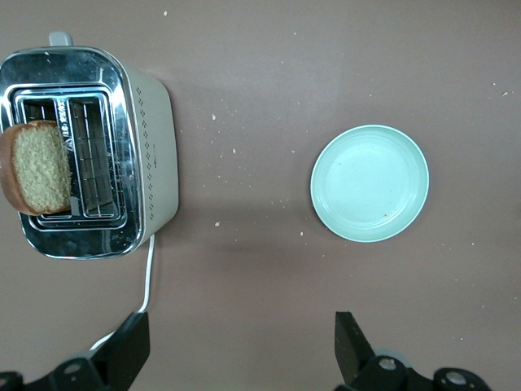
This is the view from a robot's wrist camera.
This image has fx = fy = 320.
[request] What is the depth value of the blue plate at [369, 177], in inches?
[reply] 21.1
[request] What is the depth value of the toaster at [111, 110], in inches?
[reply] 13.8
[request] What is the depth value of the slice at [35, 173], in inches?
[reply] 13.5
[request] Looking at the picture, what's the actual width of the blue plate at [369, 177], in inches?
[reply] 7.7
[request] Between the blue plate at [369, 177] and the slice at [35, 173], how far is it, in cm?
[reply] 47.2
